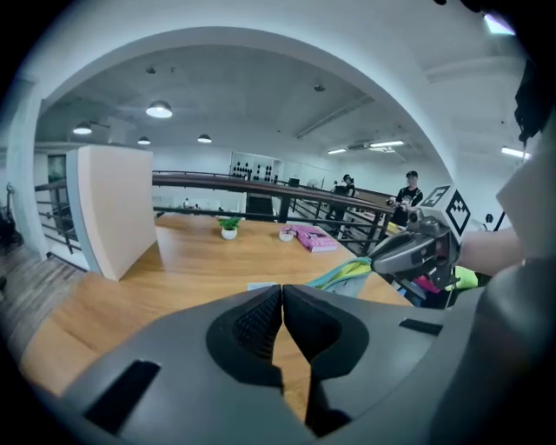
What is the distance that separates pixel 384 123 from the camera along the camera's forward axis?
2677mm

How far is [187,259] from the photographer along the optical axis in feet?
1.172

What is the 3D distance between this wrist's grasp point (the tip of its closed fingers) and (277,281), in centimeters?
27.6

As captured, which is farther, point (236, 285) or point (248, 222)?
point (248, 222)

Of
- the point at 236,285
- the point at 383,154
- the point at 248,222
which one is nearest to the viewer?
the point at 236,285

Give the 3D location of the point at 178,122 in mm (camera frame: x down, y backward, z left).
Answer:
(-4067, -3870, 4158)

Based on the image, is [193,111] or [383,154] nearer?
[193,111]

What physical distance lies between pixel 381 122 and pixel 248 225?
4.685 meters

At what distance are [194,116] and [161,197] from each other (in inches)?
155.56

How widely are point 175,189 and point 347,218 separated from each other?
6991 mm

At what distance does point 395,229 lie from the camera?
4.589ft

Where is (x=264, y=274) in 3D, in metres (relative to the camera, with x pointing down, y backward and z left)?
(0.160, -0.378, 0.044)

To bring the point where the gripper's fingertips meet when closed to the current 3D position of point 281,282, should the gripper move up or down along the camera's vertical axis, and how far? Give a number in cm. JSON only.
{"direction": "down", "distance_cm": 12.2}

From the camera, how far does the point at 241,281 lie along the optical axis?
333 mm

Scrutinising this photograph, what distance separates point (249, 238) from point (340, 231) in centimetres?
217.8

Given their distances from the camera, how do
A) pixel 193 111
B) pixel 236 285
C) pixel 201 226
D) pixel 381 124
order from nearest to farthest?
1. pixel 236 285
2. pixel 201 226
3. pixel 381 124
4. pixel 193 111

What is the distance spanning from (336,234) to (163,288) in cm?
268.6

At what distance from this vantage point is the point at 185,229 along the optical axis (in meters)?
0.529

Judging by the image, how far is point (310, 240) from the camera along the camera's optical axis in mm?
596

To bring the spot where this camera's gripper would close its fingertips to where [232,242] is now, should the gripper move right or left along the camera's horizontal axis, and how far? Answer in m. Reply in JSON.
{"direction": "left", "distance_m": 0.197}

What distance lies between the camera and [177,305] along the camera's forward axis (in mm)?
212

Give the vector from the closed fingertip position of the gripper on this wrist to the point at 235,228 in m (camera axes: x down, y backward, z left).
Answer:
(-0.024, -0.418, 0.187)

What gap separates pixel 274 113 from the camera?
3.836 m

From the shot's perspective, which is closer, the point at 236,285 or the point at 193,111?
the point at 236,285

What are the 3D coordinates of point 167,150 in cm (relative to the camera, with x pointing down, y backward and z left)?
(-324.1, -452.3, 514.3)

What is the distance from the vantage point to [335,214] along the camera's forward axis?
2444mm

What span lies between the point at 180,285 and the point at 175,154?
718.1 centimetres
